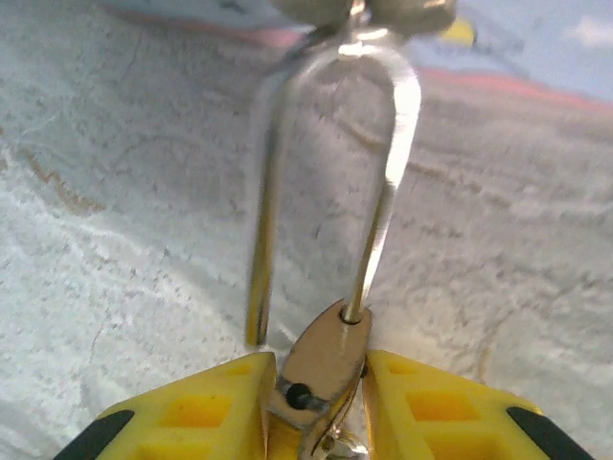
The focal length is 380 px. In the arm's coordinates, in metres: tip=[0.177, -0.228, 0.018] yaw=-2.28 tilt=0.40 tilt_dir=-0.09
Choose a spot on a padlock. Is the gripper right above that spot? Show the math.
Padlock: at (326, 360)
Spot straight below the gripper: (316, 372)
Error right in the image ≈ 0.005 m
Error up in the image ≈ 0.007 m
Image right, in the arm's axes = (cos(yaw), sin(yaw)) = (cos(-2.28), sin(-2.28)) = (-0.651, -0.759)
Image up, in the arm's axes = (-sin(yaw), cos(yaw)) = (0.759, -0.651)
Move = error right * image right + error up * image up = 0.005 * (-0.651, -0.759) + 0.007 * (0.759, -0.651) = (0.002, -0.008) m
Target = tip + move = (0.177, -0.228) + (0.002, -0.008) = (0.179, -0.236) m
Distance to move = sqrt(0.002^2 + (-0.008)^2) = 0.008 m
Lined up (within 0.02 m)? 0.008 < 0.02, so yes
